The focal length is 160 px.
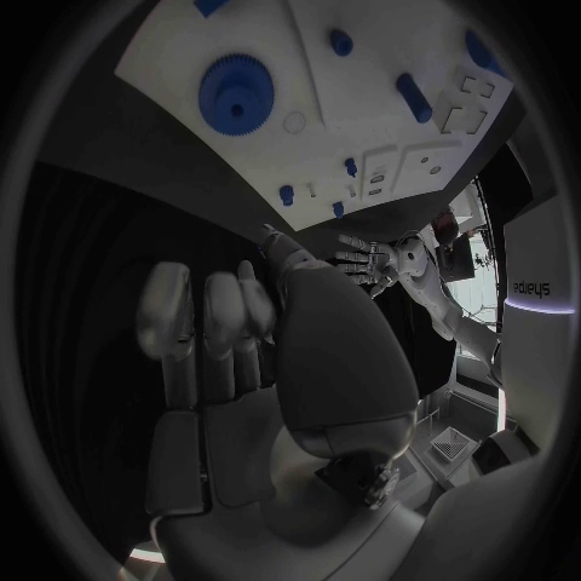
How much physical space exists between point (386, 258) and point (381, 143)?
28.2 cm

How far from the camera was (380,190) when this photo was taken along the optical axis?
0.829ft

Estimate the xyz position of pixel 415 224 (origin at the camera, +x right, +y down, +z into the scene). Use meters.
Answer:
(0.483, -0.195, 0.477)

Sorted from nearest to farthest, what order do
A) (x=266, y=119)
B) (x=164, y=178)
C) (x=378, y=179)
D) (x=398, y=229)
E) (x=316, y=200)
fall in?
(x=266, y=119), (x=164, y=178), (x=378, y=179), (x=316, y=200), (x=398, y=229)

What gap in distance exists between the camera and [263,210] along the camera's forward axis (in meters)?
0.283

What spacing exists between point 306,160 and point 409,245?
343 millimetres

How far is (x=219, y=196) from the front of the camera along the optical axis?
217 millimetres

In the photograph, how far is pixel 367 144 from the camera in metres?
0.163

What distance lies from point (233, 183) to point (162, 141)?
10.5cm

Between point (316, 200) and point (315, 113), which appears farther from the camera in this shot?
point (316, 200)

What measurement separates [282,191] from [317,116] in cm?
10.8

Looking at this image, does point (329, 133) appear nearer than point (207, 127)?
No

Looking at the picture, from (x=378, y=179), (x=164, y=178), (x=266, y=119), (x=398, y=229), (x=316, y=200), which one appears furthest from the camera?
(x=398, y=229)

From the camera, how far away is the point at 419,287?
0.400 meters

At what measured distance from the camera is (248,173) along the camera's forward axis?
18.8 centimetres

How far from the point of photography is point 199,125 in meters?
0.108

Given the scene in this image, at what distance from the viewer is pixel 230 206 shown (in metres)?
0.246

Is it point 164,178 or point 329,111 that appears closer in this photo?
point 329,111

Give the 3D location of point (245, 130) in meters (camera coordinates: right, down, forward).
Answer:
(-0.037, -0.113, 0.115)

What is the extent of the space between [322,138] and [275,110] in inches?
2.56

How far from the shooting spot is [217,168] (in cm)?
16.7

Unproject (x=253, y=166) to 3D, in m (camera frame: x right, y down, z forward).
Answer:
(-0.041, -0.123, 0.178)

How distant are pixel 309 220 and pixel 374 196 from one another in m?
0.149
